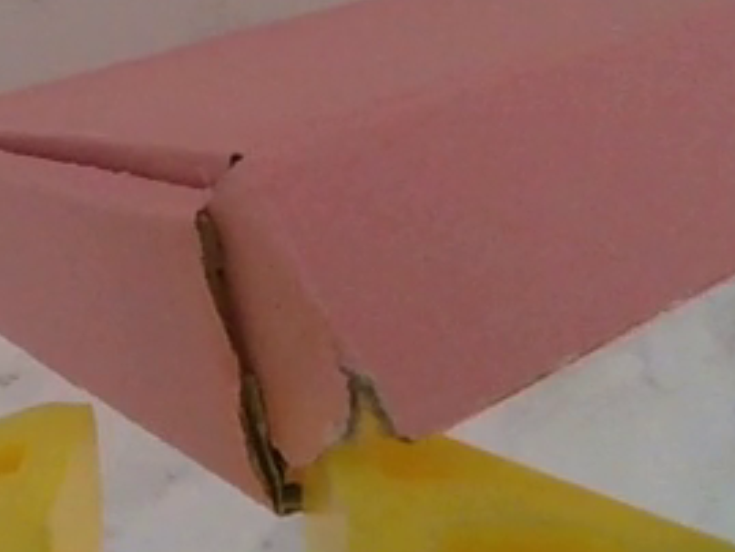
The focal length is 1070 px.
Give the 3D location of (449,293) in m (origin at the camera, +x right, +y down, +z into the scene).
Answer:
(0.006, 0.001, 0.090)

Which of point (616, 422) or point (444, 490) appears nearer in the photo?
point (444, 490)

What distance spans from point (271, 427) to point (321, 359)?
1.2 cm

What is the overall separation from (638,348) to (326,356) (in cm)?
24.7

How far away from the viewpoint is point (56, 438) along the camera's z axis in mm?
83

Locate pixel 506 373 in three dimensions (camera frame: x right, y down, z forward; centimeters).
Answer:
(1.1, 0.8, 9.2)

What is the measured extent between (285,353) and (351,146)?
0.02 meters

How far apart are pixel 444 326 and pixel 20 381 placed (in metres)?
0.14

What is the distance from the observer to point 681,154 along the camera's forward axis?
4.32 inches

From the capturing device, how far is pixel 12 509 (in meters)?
0.07

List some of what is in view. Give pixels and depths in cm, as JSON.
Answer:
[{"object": "box", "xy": [556, 135], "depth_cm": 10.1}]

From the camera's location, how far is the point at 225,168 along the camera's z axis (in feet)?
0.28

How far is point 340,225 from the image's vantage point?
8.6cm

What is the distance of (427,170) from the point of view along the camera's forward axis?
0.09 meters

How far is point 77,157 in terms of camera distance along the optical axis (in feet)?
0.37

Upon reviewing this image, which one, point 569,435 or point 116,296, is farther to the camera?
point 569,435

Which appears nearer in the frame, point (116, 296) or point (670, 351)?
point (116, 296)

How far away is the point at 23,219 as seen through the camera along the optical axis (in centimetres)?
12.1
